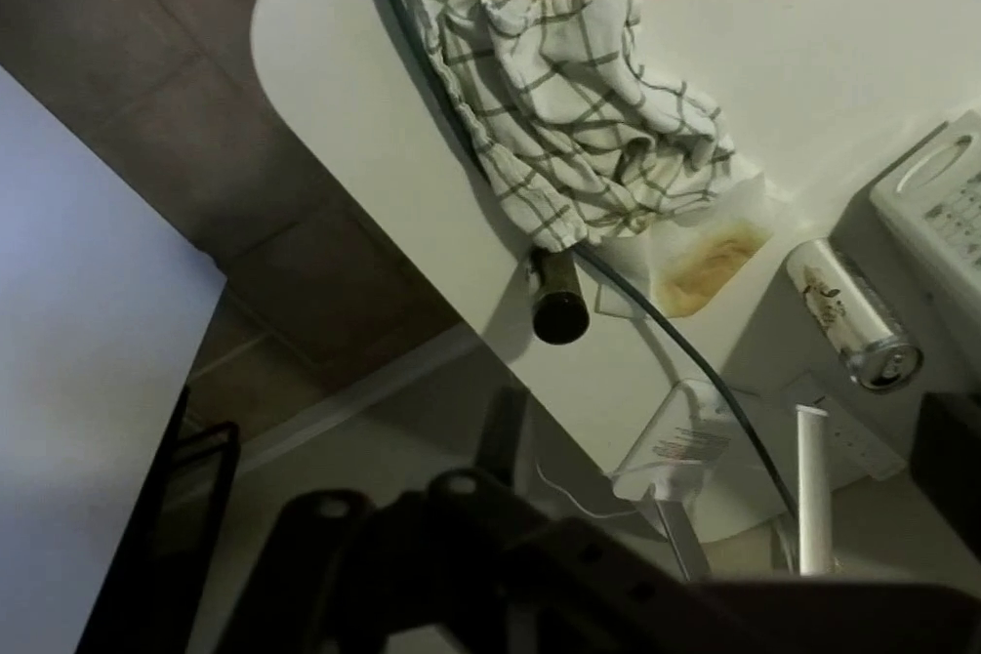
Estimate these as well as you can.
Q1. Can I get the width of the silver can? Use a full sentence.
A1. A grasp on the silver can requires a jaw opening of about 5.2 cm.

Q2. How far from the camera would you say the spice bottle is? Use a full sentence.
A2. The range from the camera to the spice bottle is 55.2 cm.

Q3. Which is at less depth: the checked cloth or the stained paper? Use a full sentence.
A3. Of the stained paper and the checked cloth, the one nearer the lens is the checked cloth.

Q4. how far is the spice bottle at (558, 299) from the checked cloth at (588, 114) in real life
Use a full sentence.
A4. A straight line from the checked cloth to the spice bottle would be 13.9 cm long.

